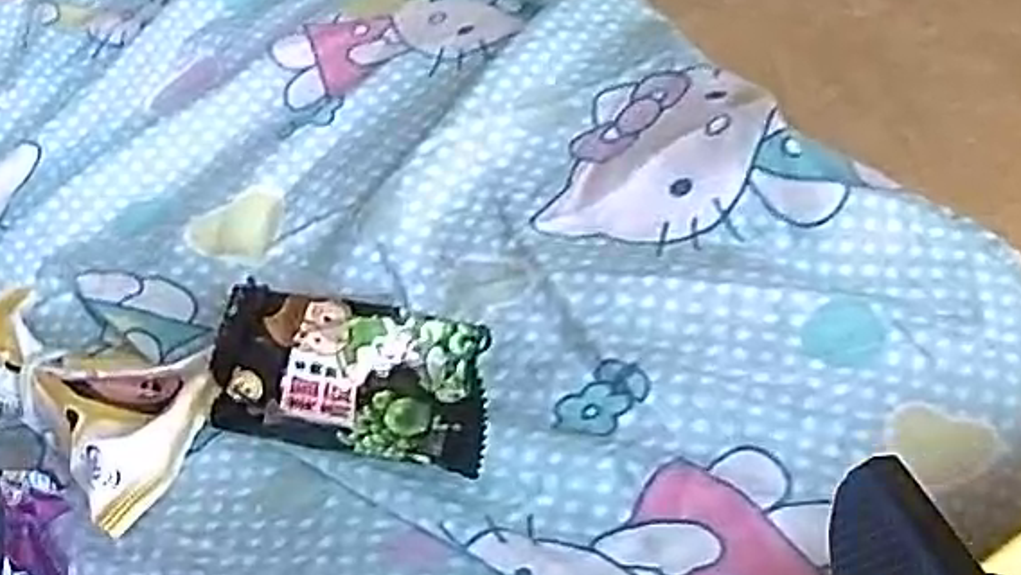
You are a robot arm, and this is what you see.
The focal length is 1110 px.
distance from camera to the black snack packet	30.3 cm
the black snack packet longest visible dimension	7.7 cm
